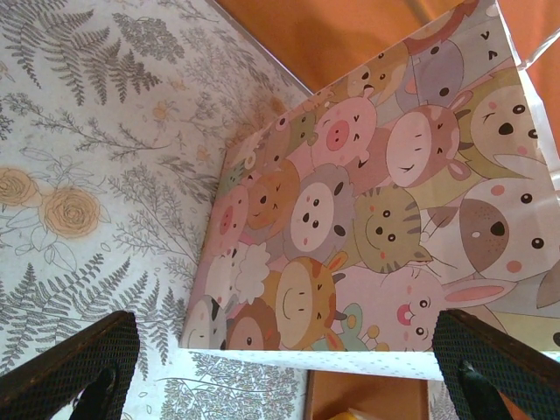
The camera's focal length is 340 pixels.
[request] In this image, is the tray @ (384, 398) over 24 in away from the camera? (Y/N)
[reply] N
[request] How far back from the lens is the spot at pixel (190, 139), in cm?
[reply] about 35.1 cm
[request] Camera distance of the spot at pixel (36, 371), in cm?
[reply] about 6.1 cm
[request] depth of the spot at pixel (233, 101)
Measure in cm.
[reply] about 41.1 cm
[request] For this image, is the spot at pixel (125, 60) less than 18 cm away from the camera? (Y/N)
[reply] N
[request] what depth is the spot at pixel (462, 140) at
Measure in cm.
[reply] about 17.6 cm
